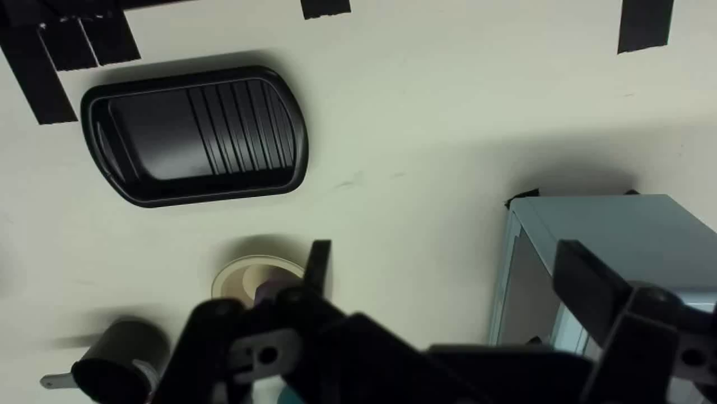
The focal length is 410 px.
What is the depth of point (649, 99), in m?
0.468
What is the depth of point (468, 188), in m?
0.529
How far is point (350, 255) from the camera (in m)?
0.587
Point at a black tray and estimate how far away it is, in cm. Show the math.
Pixel: (195, 136)
Opposite edges: (90, 151), (305, 125)
Span in the image = √((305 − 90)² + (151 − 125)²) = 217 px
Physical span ≈ 25.4 cm
Depth = focal length × physical span ÷ span in the image = 410 × 25.4 ÷ 217 = 48.0 cm
